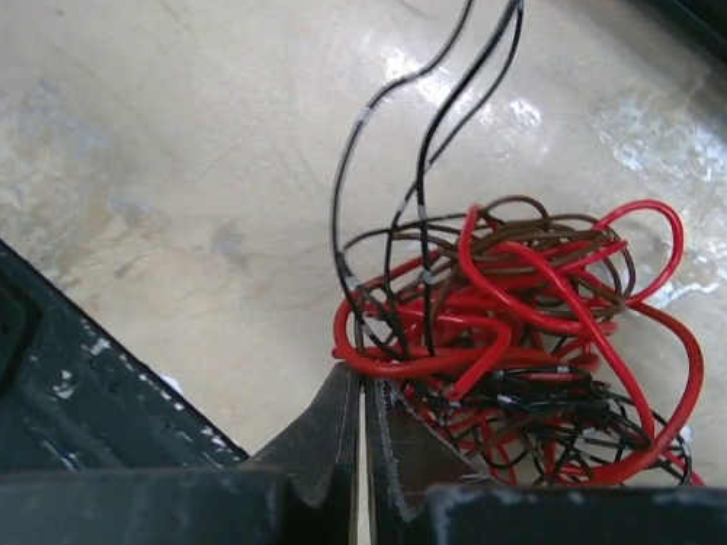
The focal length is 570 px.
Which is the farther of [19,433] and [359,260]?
[19,433]

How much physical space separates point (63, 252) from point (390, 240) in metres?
0.172

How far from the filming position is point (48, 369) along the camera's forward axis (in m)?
0.280

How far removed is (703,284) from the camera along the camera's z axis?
0.589 ft

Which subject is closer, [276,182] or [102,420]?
[276,182]

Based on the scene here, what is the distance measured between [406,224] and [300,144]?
5.7 cm

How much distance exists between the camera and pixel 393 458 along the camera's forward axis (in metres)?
0.083

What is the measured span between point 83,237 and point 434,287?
196 millimetres

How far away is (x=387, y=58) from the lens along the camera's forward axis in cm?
22.4

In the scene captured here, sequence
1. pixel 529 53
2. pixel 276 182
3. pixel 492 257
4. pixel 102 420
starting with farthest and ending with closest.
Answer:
1. pixel 102 420
2. pixel 276 182
3. pixel 529 53
4. pixel 492 257

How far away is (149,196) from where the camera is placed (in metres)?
0.265

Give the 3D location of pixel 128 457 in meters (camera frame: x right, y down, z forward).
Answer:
(-0.109, 0.085, 0.259)

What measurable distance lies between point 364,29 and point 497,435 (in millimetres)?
160

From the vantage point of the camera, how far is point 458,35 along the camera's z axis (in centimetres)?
21.4

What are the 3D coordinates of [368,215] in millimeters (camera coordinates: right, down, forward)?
(2, -22, 224)

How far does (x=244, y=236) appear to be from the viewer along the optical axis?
0.245 m

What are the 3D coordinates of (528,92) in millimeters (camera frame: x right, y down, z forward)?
(58, -63, 203)

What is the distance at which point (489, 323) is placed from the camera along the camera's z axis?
14.9 cm

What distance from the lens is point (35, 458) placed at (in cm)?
27.6

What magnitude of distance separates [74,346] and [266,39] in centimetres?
16.8

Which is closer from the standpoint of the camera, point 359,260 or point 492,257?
point 492,257

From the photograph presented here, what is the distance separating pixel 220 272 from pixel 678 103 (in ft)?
0.602

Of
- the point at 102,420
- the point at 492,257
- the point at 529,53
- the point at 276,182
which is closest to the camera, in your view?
the point at 492,257
